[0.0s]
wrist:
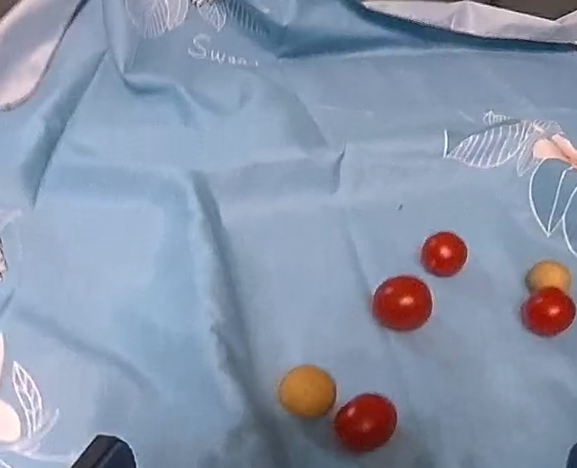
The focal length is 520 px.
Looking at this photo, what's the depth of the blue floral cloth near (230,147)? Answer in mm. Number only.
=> 371
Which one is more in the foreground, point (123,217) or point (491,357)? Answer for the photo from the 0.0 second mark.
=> point (491,357)
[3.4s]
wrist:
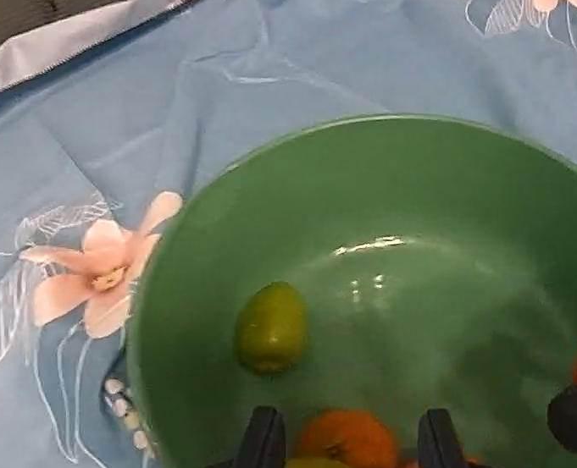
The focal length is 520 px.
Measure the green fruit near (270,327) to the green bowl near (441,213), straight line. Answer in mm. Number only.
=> 106
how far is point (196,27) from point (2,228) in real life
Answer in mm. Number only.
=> 279
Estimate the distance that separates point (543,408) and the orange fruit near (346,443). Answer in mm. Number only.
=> 98
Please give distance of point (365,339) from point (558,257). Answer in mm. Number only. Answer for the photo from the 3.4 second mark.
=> 102
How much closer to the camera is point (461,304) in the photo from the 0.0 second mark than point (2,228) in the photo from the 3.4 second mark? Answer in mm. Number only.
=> 48
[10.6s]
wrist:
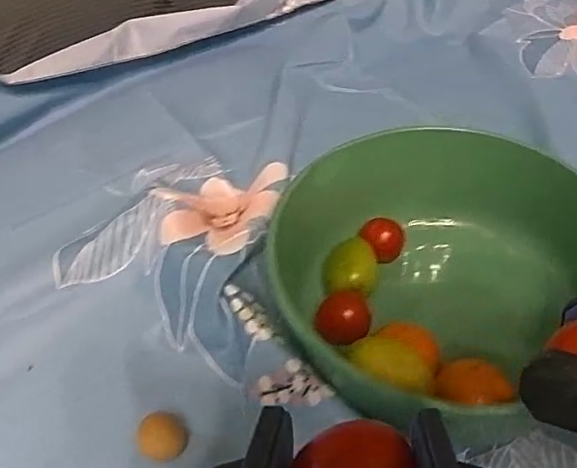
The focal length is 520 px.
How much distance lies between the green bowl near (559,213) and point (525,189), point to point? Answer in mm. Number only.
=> 28
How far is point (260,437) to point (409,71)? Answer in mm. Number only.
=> 530
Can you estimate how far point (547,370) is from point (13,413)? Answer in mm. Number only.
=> 300
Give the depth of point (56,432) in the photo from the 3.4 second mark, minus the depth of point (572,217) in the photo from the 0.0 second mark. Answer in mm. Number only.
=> -102
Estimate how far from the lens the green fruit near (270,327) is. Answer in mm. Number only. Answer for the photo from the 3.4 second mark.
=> 228
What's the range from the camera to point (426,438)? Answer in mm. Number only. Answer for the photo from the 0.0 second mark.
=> 222
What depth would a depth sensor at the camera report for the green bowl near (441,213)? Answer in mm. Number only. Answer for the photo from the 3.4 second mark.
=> 260
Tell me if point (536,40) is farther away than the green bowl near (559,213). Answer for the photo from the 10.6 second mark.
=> yes
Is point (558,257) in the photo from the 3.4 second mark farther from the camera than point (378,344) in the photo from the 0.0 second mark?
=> no
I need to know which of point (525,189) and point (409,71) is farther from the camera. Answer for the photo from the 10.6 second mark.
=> point (409,71)
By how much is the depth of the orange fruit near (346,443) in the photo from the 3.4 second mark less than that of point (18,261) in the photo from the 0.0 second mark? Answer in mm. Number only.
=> 135
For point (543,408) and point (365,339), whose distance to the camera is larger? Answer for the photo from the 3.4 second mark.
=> point (365,339)
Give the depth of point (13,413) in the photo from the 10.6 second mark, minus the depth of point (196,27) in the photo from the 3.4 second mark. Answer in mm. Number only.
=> -218
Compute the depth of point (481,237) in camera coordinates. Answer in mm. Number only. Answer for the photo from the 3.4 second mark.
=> 255
